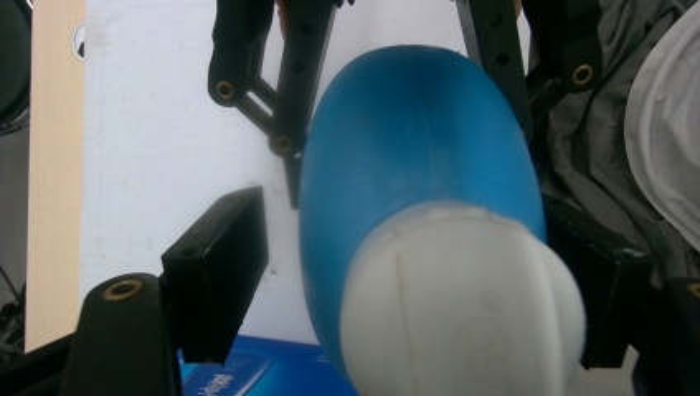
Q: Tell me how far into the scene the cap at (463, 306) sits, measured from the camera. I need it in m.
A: Depth: 0.044 m.
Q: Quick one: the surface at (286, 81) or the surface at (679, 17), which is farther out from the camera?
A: The surface at (679, 17), I'd say.
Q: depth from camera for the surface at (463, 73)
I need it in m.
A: Its depth is about 0.069 m.
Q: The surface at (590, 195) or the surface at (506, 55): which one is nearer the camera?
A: The surface at (506, 55) is closer to the camera.
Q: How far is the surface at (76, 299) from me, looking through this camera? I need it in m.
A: I'd estimate 0.455 m.
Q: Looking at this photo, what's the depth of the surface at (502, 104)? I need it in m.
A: The camera is 0.068 m from the surface at (502, 104).
